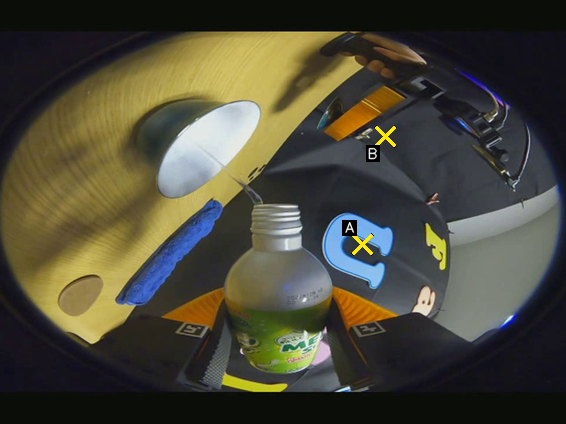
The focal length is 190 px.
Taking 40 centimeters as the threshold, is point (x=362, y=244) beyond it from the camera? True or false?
true

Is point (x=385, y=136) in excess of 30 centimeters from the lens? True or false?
true

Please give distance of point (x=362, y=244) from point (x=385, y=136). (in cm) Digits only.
48

